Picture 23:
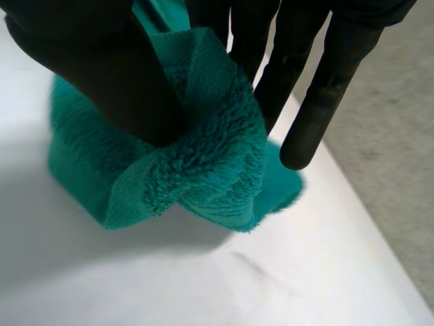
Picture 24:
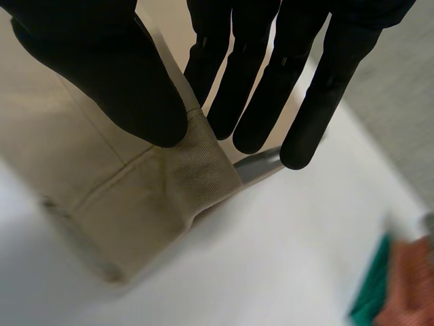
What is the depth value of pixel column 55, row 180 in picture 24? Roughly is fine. 157 millimetres.
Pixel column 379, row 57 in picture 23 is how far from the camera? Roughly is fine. 587 millimetres.
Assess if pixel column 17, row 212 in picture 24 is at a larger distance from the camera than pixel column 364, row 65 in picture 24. No.
